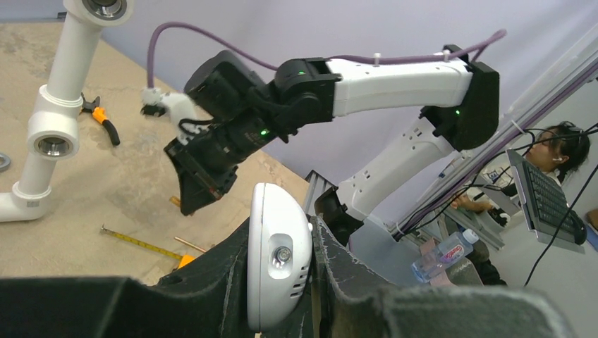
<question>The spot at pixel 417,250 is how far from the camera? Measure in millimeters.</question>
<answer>901 millimeters</answer>
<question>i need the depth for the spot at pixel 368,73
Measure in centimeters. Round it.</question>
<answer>36 centimeters</answer>
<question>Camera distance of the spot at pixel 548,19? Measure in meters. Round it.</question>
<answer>0.65 meters</answer>
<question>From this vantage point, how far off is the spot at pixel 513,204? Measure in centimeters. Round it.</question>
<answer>80 centimeters</answer>
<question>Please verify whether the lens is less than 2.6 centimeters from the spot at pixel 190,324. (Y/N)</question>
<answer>N</answer>
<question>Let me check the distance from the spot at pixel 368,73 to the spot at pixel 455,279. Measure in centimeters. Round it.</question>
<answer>66 centimeters</answer>
